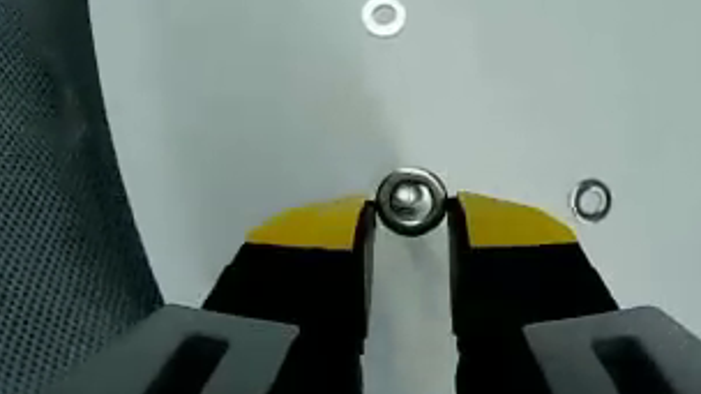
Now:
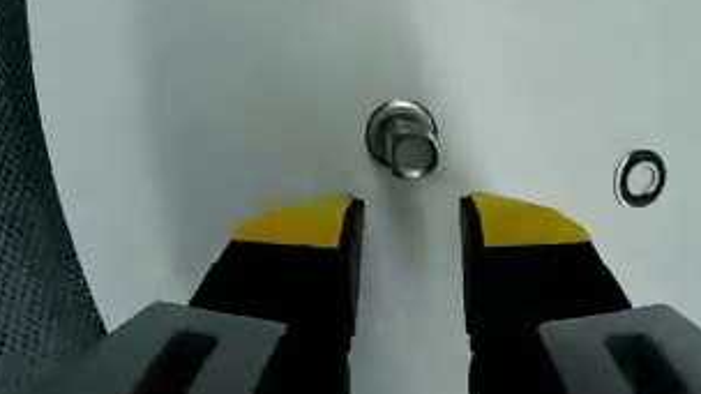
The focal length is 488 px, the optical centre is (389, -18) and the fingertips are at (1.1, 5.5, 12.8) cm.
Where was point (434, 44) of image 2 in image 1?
[423, 128]
